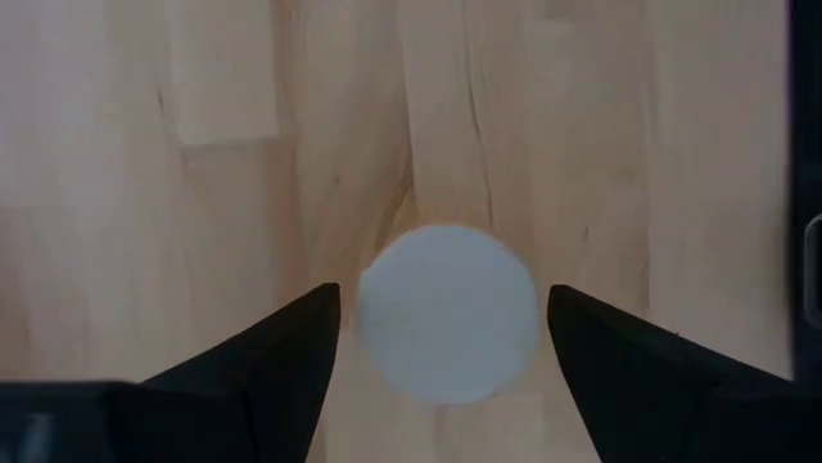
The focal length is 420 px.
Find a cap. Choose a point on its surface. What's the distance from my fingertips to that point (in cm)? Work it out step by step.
Where the fingertips would meet: pixel (452, 307), depth: about 11.0 cm
Cap: pixel (446, 313), depth: about 10.5 cm
Ahead = object depth - fingertip depth = 10.5 - 11.0 = -0.5 cm
Right of the fingertips: about -0.2 cm
Down from the fingertips: about 0.1 cm
Straight-line distance = sqrt(ahead^2 + right^2 + down^2) = sqrt((-0.5)^2 + (-0.2)^2 + 0.1^2) = 0.5 cm
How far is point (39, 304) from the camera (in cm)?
17.2
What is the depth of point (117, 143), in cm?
16.6
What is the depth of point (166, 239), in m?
0.17
